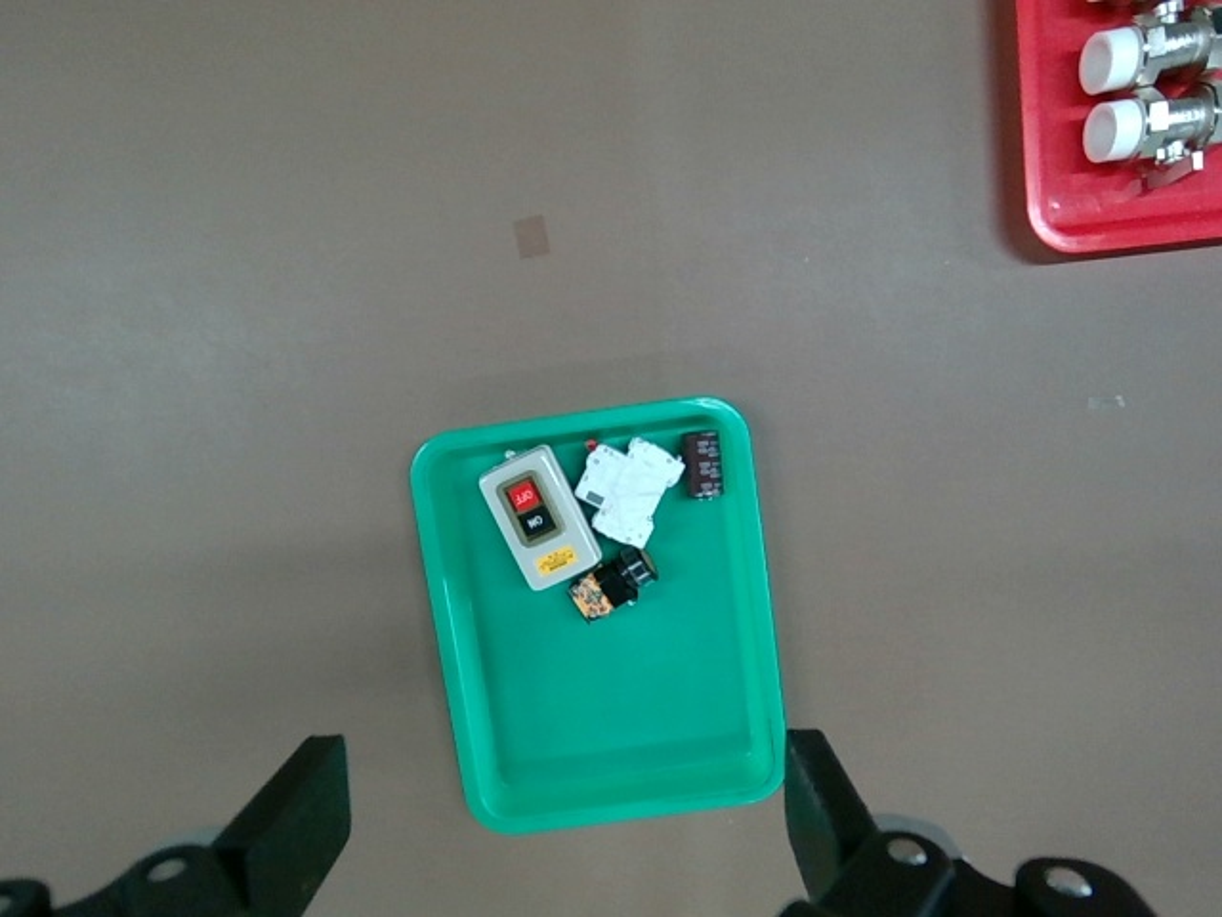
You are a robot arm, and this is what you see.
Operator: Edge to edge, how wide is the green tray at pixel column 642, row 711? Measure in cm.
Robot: Around 26.2 centimetres across.
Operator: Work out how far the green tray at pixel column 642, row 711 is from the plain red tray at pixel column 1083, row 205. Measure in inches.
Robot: Close to 20.8 inches.
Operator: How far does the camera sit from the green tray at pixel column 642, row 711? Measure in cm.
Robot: The depth is 61.5 centimetres.
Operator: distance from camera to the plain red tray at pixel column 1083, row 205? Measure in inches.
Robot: Its depth is about 22.1 inches.
